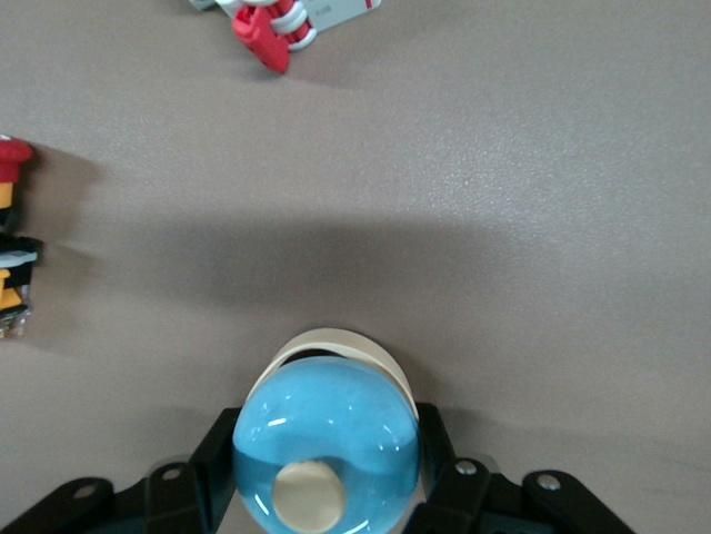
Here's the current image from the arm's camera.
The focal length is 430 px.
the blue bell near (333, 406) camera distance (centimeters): 12
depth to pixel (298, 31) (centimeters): 14
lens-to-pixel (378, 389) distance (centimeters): 13
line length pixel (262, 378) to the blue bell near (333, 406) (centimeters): 3
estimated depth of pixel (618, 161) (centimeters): 13
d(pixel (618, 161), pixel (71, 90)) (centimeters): 19
